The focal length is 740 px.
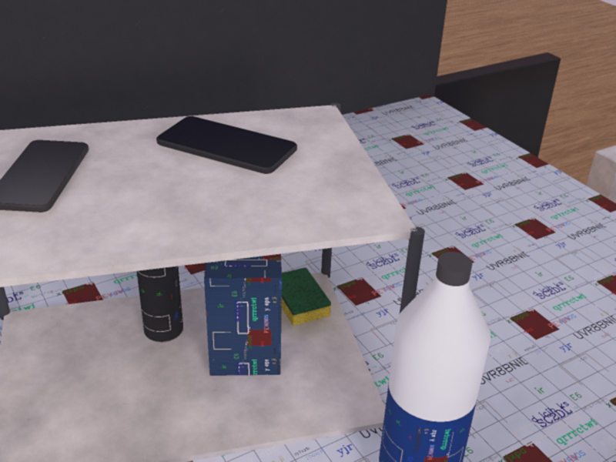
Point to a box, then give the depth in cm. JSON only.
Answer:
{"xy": [244, 316], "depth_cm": 89.0}

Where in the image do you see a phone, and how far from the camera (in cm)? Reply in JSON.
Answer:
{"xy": [40, 175], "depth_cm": 78.6}

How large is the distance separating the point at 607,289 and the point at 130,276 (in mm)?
727

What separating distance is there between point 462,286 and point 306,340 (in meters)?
0.39

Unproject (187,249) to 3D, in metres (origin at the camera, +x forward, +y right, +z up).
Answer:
(0.697, -0.114, -0.017)

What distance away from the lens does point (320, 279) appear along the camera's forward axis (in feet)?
3.67

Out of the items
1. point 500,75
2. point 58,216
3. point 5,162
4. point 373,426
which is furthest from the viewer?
point 500,75

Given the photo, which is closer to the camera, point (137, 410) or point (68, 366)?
point (137, 410)

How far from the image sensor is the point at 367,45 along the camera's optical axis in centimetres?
156.0

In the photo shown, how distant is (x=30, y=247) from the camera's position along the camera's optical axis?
692 millimetres

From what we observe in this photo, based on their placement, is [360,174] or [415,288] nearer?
[415,288]

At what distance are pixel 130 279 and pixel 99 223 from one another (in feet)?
1.32

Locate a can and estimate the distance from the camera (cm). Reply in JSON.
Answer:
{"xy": [161, 303], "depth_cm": 95.0}

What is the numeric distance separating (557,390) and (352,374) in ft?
0.87

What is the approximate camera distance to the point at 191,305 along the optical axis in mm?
1058

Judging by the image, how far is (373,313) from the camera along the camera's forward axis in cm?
106.7

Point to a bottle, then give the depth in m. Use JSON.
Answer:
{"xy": [436, 369], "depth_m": 0.665}

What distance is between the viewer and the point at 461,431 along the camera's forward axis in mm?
722

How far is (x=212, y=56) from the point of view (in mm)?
1386

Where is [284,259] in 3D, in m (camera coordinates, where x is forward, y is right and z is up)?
(1.171, -0.037, -0.045)

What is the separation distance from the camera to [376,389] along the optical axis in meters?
0.93
